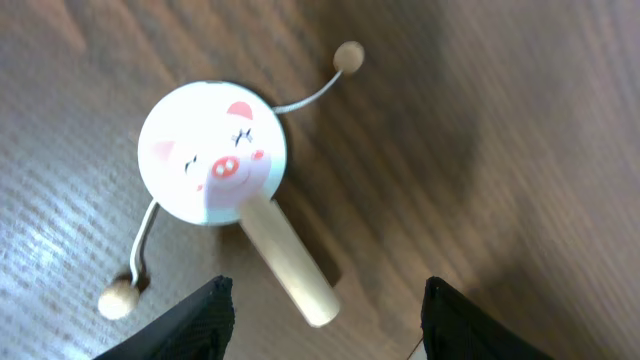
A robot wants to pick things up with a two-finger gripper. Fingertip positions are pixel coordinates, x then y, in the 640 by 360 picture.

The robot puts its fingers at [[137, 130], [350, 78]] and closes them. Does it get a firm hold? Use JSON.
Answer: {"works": false, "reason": "slips"}

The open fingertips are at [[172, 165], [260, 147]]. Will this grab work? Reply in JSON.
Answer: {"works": false, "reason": "too_narrow"}

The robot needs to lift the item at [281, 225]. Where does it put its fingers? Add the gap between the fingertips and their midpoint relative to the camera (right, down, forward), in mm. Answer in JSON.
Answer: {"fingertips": [[111, 169], [320, 216]], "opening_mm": 79, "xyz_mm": [-37, 6, 124]}

